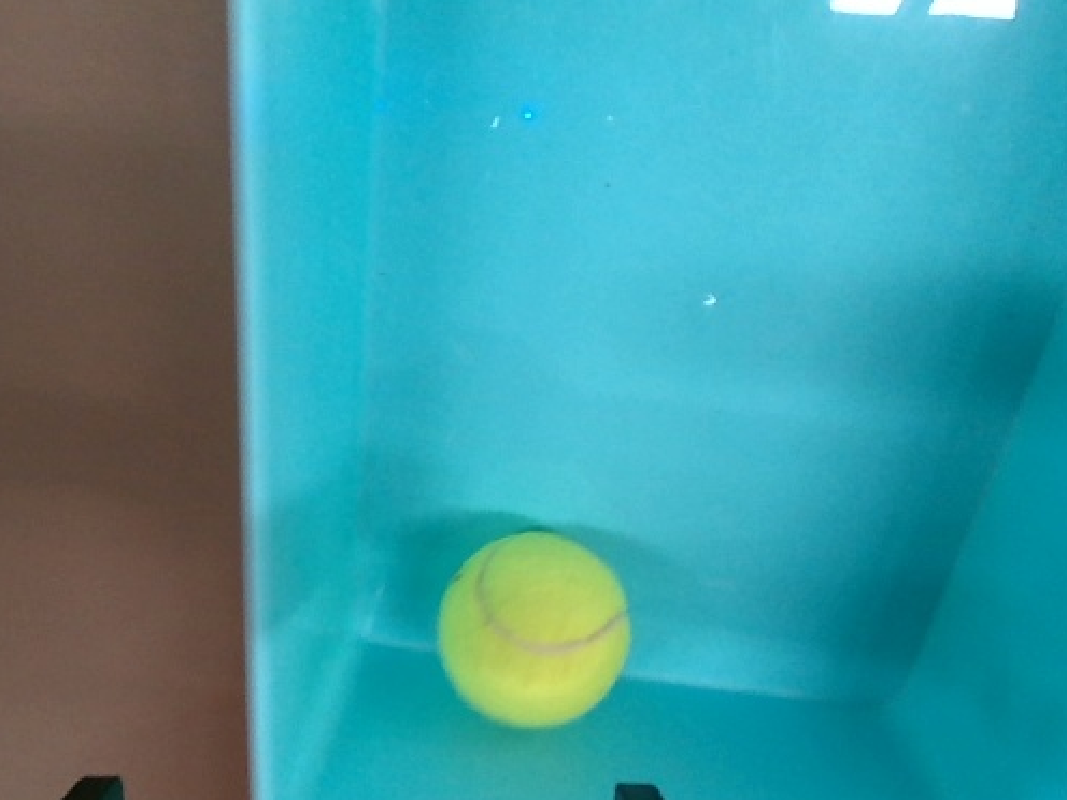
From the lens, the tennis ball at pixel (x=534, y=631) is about 28.7 centimeters away.
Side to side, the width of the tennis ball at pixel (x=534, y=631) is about 6.9 centimeters.
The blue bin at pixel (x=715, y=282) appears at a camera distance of 25.3 centimeters.
